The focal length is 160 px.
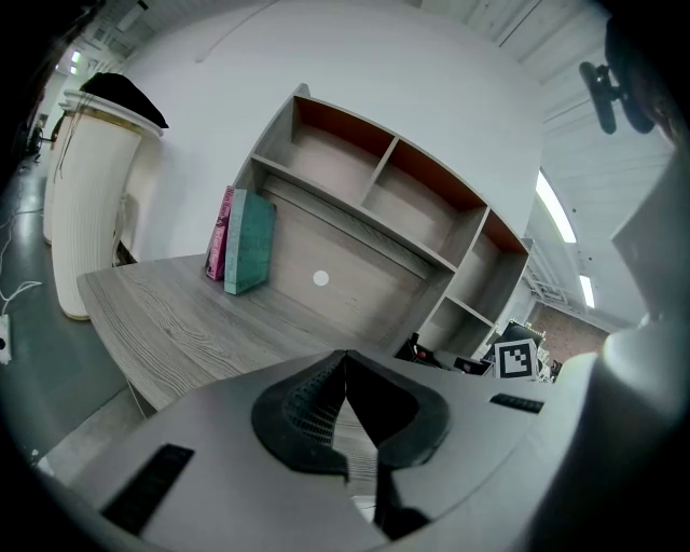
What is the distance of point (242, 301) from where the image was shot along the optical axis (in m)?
0.372

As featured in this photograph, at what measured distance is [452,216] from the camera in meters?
0.474

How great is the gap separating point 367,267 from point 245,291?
14.61 inches

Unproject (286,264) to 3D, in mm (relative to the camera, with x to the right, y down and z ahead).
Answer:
(-187, -27, 518)

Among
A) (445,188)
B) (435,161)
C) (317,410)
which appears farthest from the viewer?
(445,188)

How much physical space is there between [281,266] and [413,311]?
44.7cm

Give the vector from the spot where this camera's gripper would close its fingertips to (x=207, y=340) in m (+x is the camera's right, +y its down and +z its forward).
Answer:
(-0.242, 0.063, 0.111)

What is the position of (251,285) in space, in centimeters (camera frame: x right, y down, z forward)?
(-26.4, 3.6, 43.4)

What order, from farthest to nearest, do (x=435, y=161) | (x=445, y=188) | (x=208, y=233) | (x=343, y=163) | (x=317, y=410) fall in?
(x=208, y=233) > (x=343, y=163) > (x=445, y=188) > (x=435, y=161) > (x=317, y=410)

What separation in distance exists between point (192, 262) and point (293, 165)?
1.410ft

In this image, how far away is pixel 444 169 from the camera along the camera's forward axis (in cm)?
33.4

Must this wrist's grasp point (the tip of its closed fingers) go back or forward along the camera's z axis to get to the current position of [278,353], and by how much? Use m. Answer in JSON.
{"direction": "forward", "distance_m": 0.186}

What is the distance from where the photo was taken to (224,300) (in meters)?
0.335

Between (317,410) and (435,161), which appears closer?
(317,410)

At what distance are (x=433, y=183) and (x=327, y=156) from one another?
34.2 centimetres

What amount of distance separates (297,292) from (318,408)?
484 millimetres

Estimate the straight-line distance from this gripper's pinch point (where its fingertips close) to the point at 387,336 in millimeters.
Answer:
482

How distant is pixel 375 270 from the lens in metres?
0.513

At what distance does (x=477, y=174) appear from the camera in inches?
17.31

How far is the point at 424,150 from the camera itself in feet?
1.058

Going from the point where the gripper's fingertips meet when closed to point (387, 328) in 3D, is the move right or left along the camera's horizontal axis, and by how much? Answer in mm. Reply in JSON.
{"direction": "right", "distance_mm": 150}

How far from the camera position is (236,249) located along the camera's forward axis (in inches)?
13.42

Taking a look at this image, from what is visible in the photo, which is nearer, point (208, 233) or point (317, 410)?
point (317, 410)

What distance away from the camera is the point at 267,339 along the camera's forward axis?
316mm

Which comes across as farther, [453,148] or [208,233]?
[208,233]

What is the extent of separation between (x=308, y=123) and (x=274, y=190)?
10.10 inches

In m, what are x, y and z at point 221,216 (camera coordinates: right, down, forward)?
(-0.299, -0.140, 0.334)
